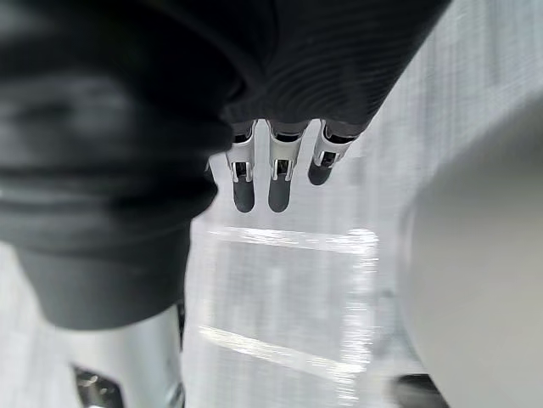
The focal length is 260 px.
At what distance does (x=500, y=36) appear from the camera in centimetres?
48.7

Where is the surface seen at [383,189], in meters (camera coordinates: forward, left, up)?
(0.538, -0.252, 0.050)

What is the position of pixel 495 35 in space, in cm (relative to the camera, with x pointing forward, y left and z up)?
(49.1, -45.7, 35.2)

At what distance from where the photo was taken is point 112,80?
1.53 inches

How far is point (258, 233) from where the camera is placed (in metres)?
0.66

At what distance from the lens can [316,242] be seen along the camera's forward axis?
587 millimetres

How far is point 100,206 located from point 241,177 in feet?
0.35

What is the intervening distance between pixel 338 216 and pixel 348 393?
1.170 feet

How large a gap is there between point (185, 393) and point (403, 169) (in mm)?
770

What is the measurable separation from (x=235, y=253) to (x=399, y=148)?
18.03 inches

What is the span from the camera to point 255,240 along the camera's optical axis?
0.66 m

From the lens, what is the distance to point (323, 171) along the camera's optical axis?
0.552 ft

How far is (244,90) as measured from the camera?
62 millimetres

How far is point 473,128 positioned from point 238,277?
1.956 feet

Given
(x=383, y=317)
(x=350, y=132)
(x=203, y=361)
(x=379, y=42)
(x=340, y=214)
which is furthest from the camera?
(x=203, y=361)

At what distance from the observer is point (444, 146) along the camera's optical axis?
0.50 m

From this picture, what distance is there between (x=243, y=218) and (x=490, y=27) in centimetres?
66.4

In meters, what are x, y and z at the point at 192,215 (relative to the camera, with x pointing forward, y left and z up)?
(0.062, 0.017, 0.000)

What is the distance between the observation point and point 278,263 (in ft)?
2.04

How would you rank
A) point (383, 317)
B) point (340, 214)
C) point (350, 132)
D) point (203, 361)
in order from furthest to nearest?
point (203, 361) > point (340, 214) > point (383, 317) > point (350, 132)

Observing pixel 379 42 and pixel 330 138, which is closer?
pixel 379 42

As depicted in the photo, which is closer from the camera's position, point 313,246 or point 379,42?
point 379,42

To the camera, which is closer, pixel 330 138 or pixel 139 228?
pixel 139 228
